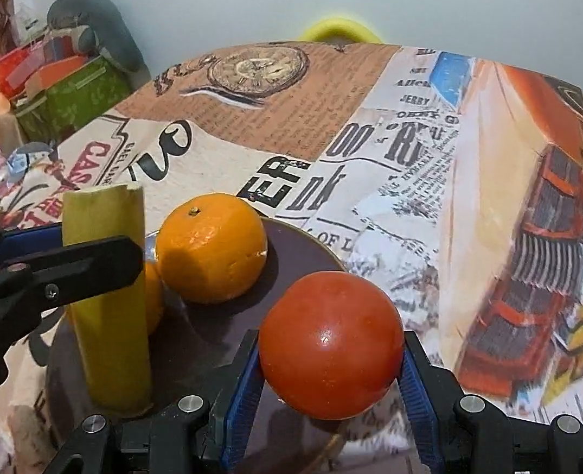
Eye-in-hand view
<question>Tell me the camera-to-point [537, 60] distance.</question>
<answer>0.80 m.</answer>
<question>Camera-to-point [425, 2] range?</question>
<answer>0.83 m.</answer>
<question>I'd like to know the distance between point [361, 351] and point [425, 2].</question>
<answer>1.16 m.</answer>
